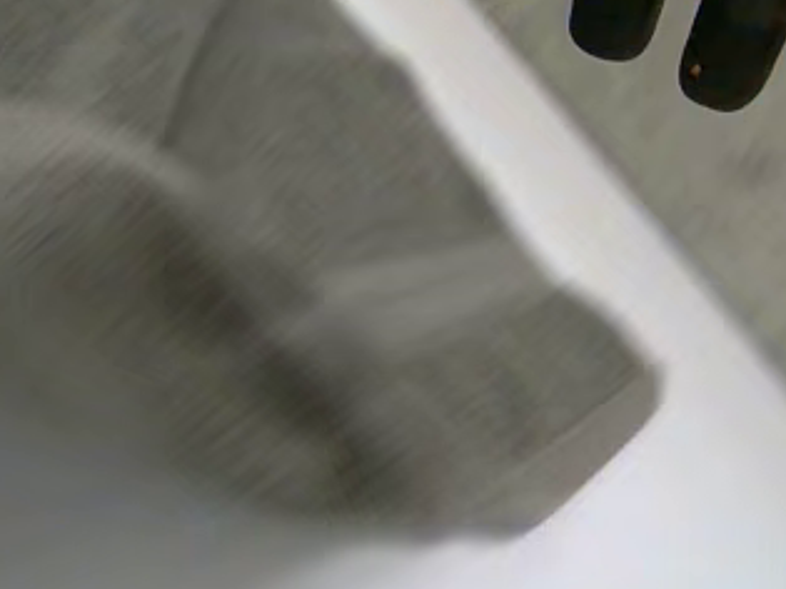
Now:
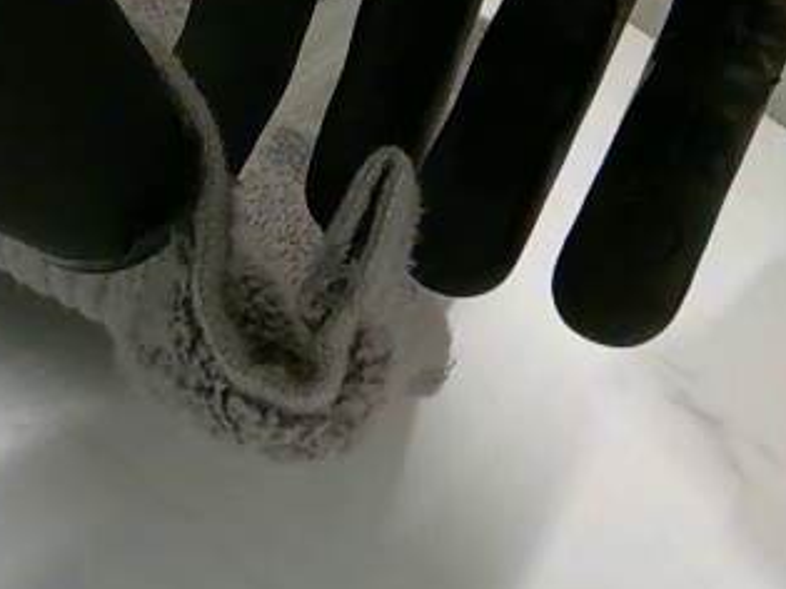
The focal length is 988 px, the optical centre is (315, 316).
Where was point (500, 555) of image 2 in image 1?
out of view
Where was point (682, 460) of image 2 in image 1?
out of view
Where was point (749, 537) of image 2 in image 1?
out of view
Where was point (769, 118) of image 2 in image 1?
out of view
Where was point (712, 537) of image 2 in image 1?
out of view
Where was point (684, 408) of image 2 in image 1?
out of view
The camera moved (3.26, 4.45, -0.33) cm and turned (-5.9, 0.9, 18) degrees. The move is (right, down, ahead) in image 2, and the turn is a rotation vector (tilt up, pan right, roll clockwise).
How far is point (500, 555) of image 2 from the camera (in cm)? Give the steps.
In image 1: out of view, so can't triangulate
Depth ≈ 20.8 cm
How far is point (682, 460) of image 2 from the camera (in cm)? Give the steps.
In image 1: out of view, so can't triangulate
Depth ≈ 26.6 cm
